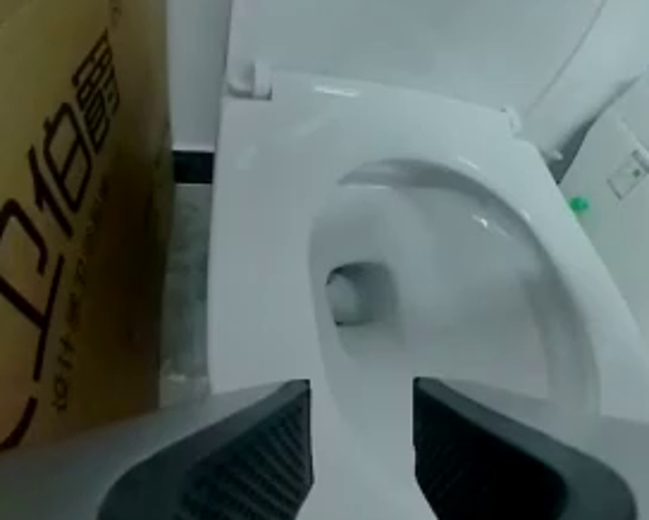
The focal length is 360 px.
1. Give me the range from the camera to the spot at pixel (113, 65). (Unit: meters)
Around 0.267 m.
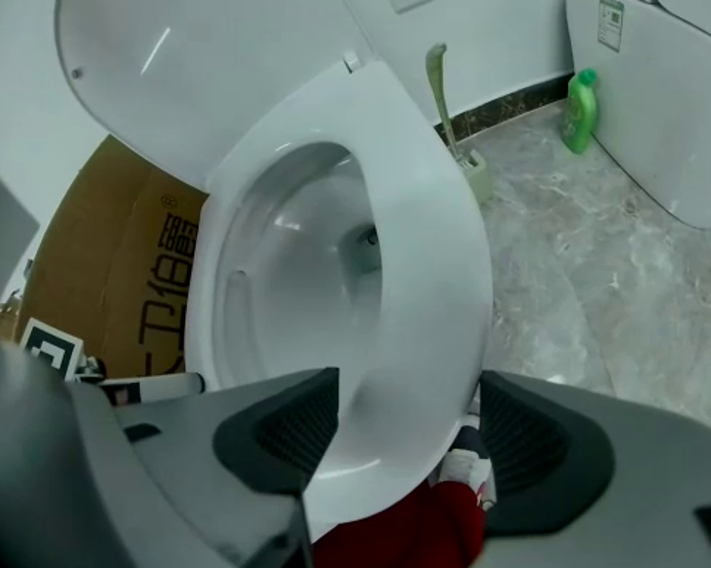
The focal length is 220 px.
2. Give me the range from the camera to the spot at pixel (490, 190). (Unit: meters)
Around 0.452 m.
